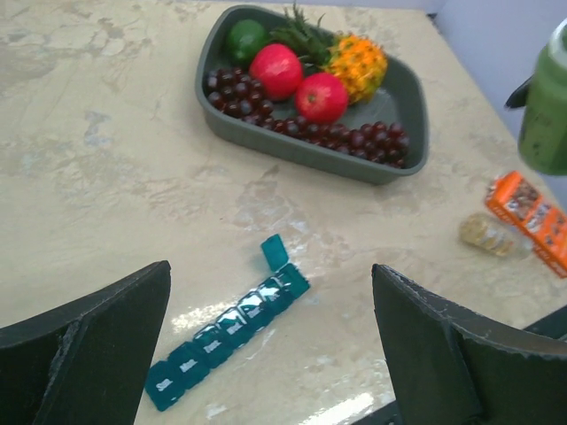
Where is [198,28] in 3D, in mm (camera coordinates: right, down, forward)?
(-154, -315, 579)

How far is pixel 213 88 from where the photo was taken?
0.473 metres

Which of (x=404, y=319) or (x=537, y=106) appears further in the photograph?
(x=537, y=106)

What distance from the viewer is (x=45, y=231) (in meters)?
0.373

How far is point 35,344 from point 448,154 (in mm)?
663

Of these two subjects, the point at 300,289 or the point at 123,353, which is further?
the point at 300,289

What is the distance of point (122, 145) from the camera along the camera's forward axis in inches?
17.50

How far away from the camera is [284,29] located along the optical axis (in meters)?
0.516

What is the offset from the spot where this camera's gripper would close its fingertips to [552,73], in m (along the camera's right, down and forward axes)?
(0.148, -0.100, 0.033)

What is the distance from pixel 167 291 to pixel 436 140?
0.605 meters

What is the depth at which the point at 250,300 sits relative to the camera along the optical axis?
14.99 inches

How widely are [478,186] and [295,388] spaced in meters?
0.469

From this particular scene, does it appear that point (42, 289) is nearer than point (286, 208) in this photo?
Yes

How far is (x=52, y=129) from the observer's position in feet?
1.397

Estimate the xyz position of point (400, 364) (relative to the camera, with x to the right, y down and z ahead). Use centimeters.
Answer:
(3.6, 4.9, 11.3)

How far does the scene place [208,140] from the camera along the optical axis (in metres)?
0.486

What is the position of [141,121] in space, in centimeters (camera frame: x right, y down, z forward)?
(-20.2, -12.8, 46.8)

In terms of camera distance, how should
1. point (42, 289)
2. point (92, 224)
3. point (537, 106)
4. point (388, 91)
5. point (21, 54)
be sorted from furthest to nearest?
point (388, 91) > point (21, 54) > point (92, 224) > point (42, 289) > point (537, 106)

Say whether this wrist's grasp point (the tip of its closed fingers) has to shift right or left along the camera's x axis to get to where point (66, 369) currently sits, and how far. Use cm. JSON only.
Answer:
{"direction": "left", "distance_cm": 4.2}

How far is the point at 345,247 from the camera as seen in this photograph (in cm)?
47.4

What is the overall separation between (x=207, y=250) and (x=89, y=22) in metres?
0.404

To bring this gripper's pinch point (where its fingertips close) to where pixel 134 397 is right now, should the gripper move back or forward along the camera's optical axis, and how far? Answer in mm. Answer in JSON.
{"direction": "back", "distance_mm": 36}

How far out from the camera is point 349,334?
0.421 meters

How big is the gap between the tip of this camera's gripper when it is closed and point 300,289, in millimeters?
265

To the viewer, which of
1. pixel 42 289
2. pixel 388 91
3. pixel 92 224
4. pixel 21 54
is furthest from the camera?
pixel 388 91

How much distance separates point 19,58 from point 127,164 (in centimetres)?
21.3

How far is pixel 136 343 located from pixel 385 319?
0.088 metres
